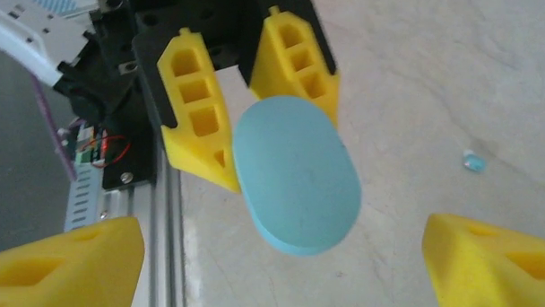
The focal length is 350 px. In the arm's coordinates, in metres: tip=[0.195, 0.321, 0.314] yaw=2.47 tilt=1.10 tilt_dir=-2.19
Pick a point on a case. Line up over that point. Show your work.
Case: pixel (296, 174)
Going straight down, the gripper lands at: (288, 254)
Error right in the picture ≈ 0.004 m
Error up in the picture ≈ 0.025 m
Picture right, in the arm's axes = (cos(yaw), sin(yaw)) = (cos(2.47), sin(2.47)) = (-0.783, 0.622)
Picture up, in the arm's axes = (-sin(yaw), cos(yaw)) = (-0.622, -0.783)
Move = error right × picture right + error up × picture up = 0.004 × (-0.783, 0.622) + 0.025 × (-0.622, -0.783) = (-0.019, -0.017) m
New position = tip + move = (0.195, 0.321) + (-0.019, -0.017) = (0.176, 0.304) m
Distance to move = √((-0.019)² + (-0.017)²) = 0.025 m
Lined up already (within 0.02 m)? 0.025 ≥ 0.02, so no
